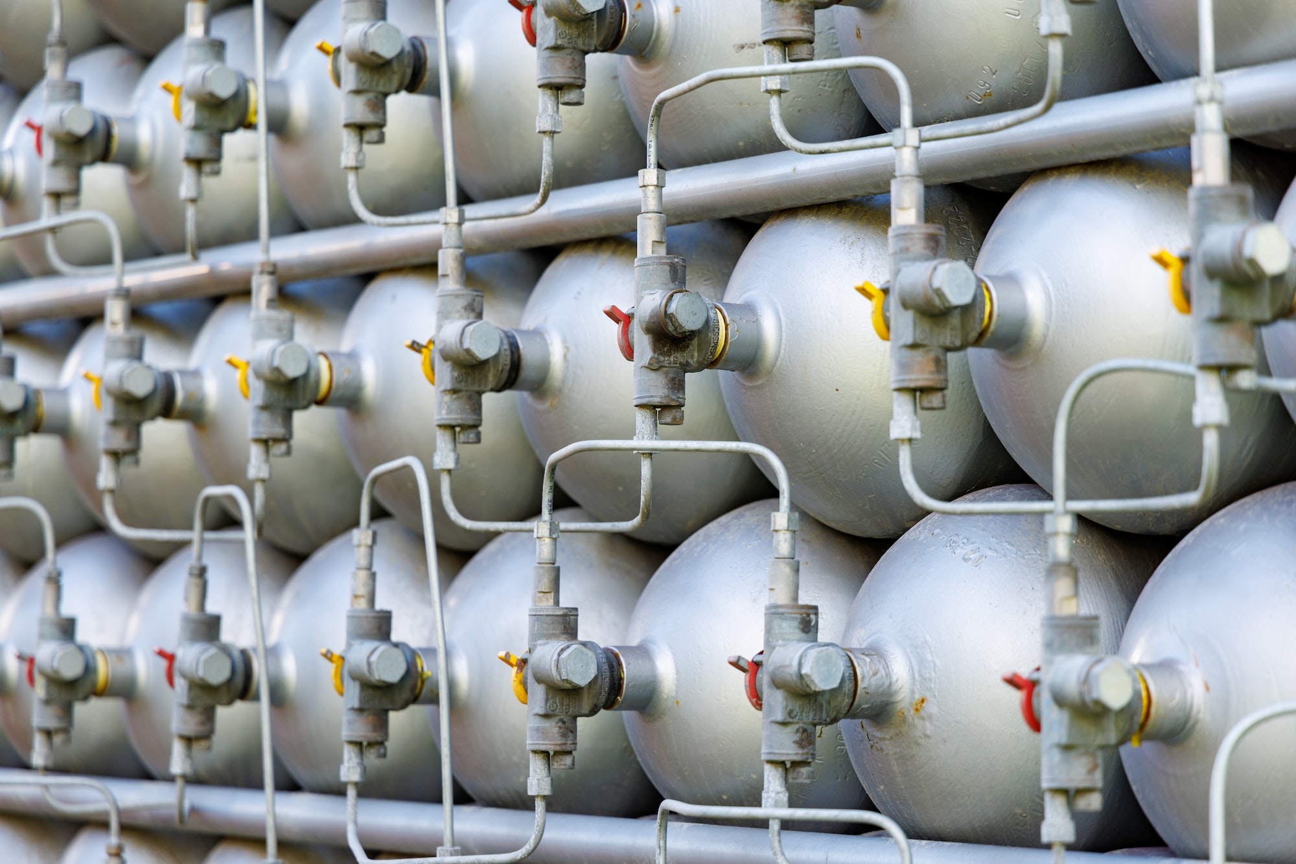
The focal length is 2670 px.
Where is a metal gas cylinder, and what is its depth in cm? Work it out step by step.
Location: (960, 664)
Edges: (958, 841), (1004, 486)
Span in pixels = √((1004 - 958)² + (841 - 486)²) = 358 px
True span ≈ 24.5 cm
Distance = focal length × true span / span in pixels = 2670 × 24.5 / 358 = 182.7 cm
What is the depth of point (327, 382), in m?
2.22
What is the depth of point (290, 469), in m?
2.40
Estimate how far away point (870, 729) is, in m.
1.86
